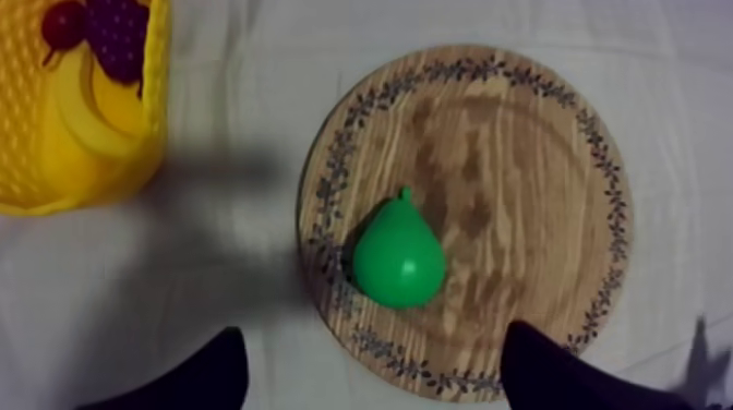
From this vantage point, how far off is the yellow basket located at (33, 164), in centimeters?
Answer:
30.7 cm.
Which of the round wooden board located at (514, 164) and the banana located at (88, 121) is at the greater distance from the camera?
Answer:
The round wooden board.
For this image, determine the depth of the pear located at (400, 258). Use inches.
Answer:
12.6 in.
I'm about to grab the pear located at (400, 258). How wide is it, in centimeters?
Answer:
7.5 cm.
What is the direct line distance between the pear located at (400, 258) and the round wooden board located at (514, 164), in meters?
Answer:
0.156 m.
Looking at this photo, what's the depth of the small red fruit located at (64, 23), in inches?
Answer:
11.4 in.
